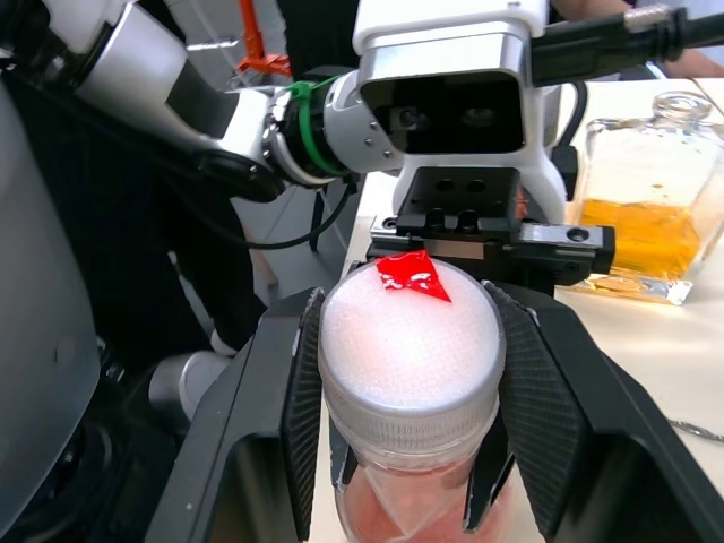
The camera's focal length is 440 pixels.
Where along the depth axis is the spot at (319, 125), counting from the camera? Roughly is fine.
25 centimeters

Which is at less depth: the spot at (369, 26) or the square bottle seen at (648, 204)?
The spot at (369, 26)

How much distance lies between the square bottle seen at (648, 204) and the spot at (319, 125), point to point? Roughly is fine.
21 centimeters

Which lies at the greater depth: the spot at (440, 32) or the spot at (394, 412)?
The spot at (440, 32)

Let me know the depth of the spot at (468, 405). Roughly is fine.
8 centimeters

How far back from the lens is the spot at (347, 425)? Roughly is fine.
8 centimeters

